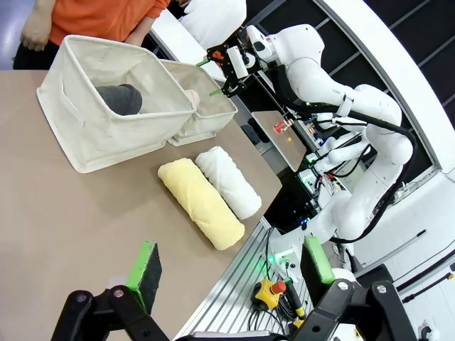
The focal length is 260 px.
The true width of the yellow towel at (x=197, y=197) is 7.7 cm.
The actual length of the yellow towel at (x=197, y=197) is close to 21.2 cm.
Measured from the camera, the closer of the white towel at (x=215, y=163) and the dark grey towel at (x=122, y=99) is the dark grey towel.
